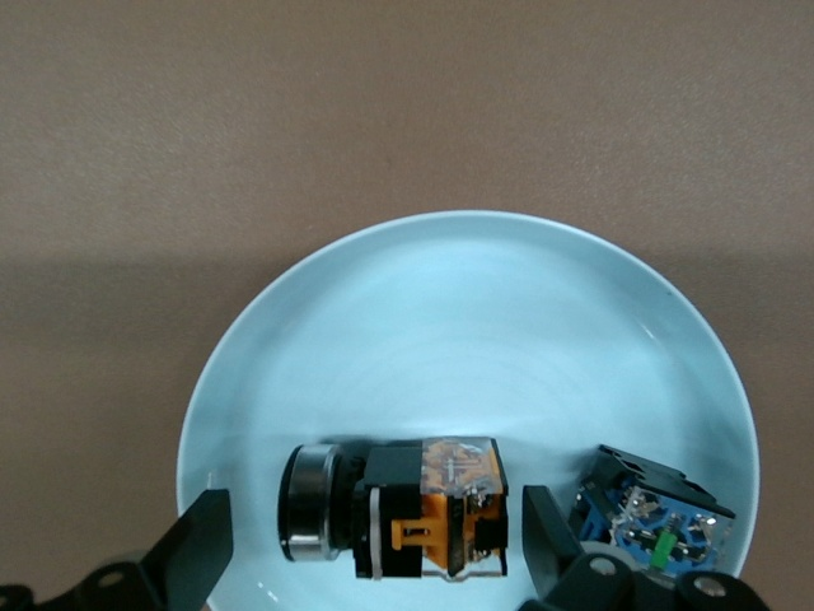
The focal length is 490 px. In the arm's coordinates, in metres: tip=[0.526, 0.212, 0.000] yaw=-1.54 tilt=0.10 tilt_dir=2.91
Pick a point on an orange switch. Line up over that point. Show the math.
Orange switch: pixel (407, 511)
Going straight down, the gripper lands at: (380, 497)
Error right in the picture: about 0.010 m
Error up in the picture: about 0.011 m (measured in the arm's xy plane; from this camera angle, the point appears below the landing spot)
Picture right, in the arm's axes = (cos(yaw), sin(yaw)) = (cos(-1.54), sin(-1.54)) = (0.031, -1.000)
Picture up, in the arm's axes = (-sin(yaw), cos(yaw)) = (1.000, 0.031)
Move = error right * picture right + error up * picture up = 0.010 * (0.031, -1.000) + 0.011 * (1.000, 0.031) = (0.011, -0.010) m
Goal = tip + move = (0.526, 0.212) + (0.011, -0.010) = (0.537, 0.202) m
Distance to move = sqrt(0.011^2 + (-0.010)^2) = 0.015 m
Lined up before moving (within 0.02 m)? 0.015 < 0.02, so yes
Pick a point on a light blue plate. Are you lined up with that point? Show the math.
Light blue plate: pixel (471, 320)
Going straight down, the gripper lands at: (380, 497)
Error right in the picture: about 0.032 m
Error up in the picture: about 0.058 m
Picture right, in the arm's axes = (cos(yaw), sin(yaw)) = (cos(-1.54), sin(-1.54)) = (0.031, -1.000)
Picture up, in the arm's axes = (-sin(yaw), cos(yaw)) = (1.000, 0.031)
Move = error right * picture right + error up * picture up = 0.032 * (0.031, -1.000) + 0.058 * (1.000, 0.031) = (0.059, -0.030) m
Goal = tip + move = (0.526, 0.212) + (0.059, -0.030) = (0.585, 0.182) m
Distance to move = sqrt(0.059^2 + (-0.030)^2) = 0.066 m
Lined up (within 0.02 m)? 0.066 >= 0.02, so no
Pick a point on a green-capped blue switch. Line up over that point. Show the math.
Green-capped blue switch: pixel (650, 533)
Going straight down, the gripper lands at: (380, 497)
Error right in the picture: about 0.083 m
Error up in the picture: about -0.003 m
Picture right, in the arm's axes = (cos(yaw), sin(yaw)) = (cos(-1.54), sin(-1.54)) = (0.031, -1.000)
Picture up, in the arm's axes = (-sin(yaw), cos(yaw)) = (1.000, 0.031)
Move = error right * picture right + error up * picture up = 0.083 * (0.031, -1.000) + (-0.003) * (1.000, 0.031) = (0.000, -0.083) m
Goal = tip + move = (0.526, 0.212) + (0.000, -0.083) = (0.526, 0.129) m
Distance to move = sqrt(0.000^2 + (-0.083)^2) = 0.083 m
Lined up before moving (within 0.02 m)? 0.083 >= 0.02, so no
